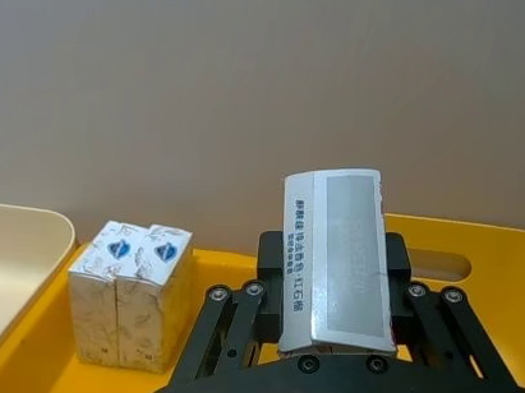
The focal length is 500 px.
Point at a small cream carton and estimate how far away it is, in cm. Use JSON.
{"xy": [152, 285], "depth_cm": 34.6}
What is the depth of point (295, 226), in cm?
15.9
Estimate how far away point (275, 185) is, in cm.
40.4
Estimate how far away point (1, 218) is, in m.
0.461
